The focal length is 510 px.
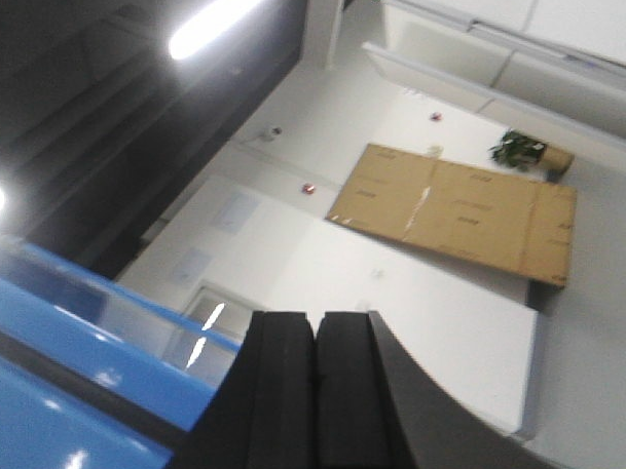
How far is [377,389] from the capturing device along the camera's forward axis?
9.5cm

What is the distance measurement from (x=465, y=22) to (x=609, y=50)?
23.19 inches

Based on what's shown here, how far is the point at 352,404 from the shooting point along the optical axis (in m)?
0.090

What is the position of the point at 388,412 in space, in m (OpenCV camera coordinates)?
(0.013, 0.030, 0.087)

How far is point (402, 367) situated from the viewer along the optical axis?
3.82 inches

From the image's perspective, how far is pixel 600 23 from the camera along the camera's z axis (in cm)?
201.8

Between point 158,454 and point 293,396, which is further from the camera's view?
point 158,454

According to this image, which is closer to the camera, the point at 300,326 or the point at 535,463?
the point at 535,463

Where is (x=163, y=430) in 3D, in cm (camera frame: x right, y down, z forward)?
(-9.6, 12.7, 33.6)

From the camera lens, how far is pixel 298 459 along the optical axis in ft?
0.257

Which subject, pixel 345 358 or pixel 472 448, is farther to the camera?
pixel 345 358

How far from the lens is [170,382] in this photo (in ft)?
1.073

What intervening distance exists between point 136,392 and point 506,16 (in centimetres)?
228.6

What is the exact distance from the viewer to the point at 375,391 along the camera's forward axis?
0.094m

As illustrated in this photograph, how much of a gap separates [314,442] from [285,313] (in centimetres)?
4.1

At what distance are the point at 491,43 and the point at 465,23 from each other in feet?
0.489

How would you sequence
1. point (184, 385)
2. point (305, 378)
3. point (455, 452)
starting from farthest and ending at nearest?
point (184, 385) → point (305, 378) → point (455, 452)

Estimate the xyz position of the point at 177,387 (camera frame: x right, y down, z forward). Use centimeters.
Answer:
(-8.5, 9.7, 32.6)

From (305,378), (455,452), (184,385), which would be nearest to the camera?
(455,452)

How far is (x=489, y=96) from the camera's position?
2407 millimetres

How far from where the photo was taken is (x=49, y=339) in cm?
34.6
